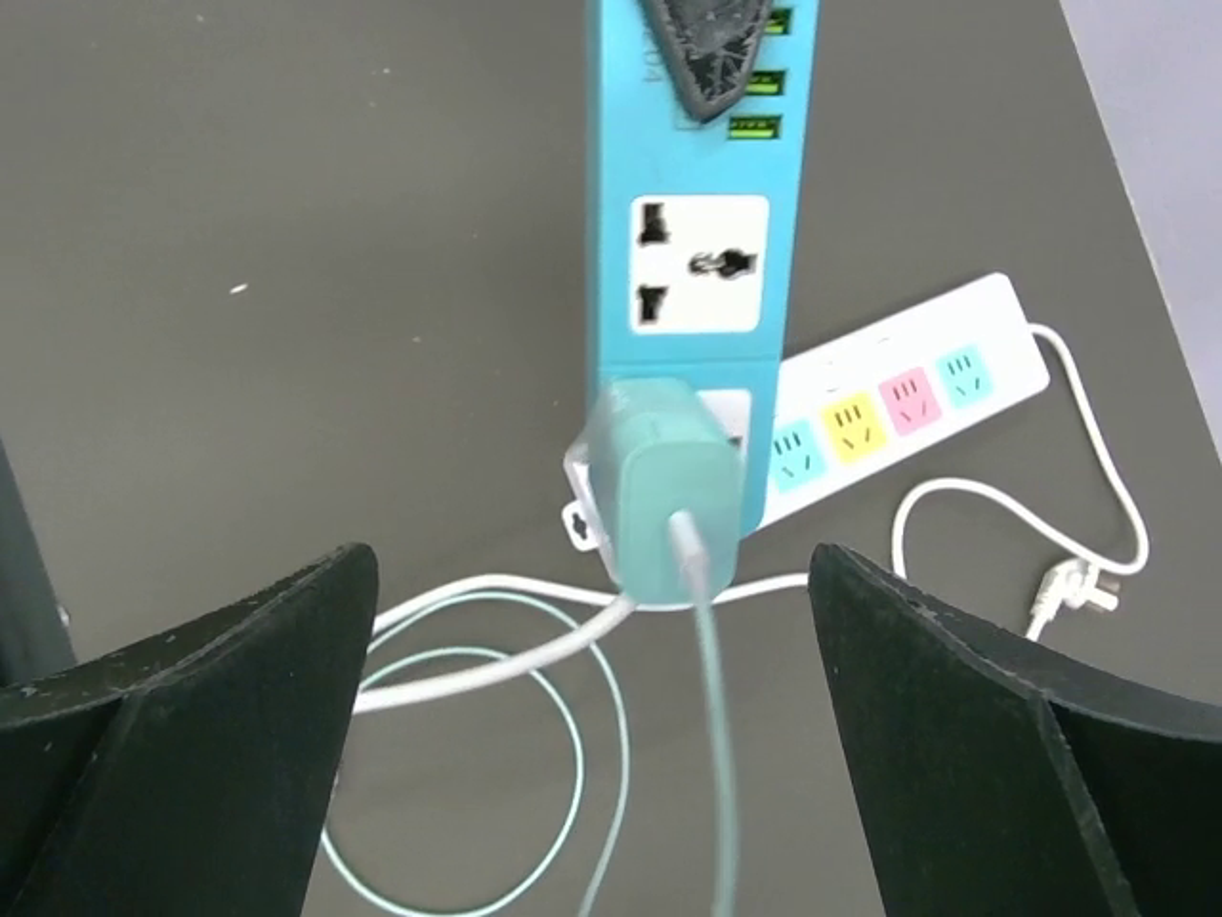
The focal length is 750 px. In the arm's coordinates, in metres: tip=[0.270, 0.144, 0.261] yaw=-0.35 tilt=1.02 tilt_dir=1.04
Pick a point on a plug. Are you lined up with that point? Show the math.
Plug: pixel (663, 459)
Going straight down, the gripper lands at: (459, 560)
Error right in the image ≈ 0.016 m
Error up in the image ≈ 0.022 m
Image right, in the arm's axes = (cos(yaw), sin(yaw)) = (cos(-0.35), sin(-0.35)) = (0.939, -0.343)
Image up, in the arm's axes = (-sin(yaw), cos(yaw)) = (0.343, 0.939)
Move = error right × image right + error up × image up = 0.016 × (0.939, -0.343) + 0.022 × (0.343, 0.939) = (0.023, 0.015) m
Goal = tip + move = (0.270, 0.144) + (0.023, 0.015) = (0.293, 0.159) m
Distance to move = √(0.023² + 0.015²) = 0.027 m
Lined up (within 0.02 m)? 0.027 ≥ 0.02, so no
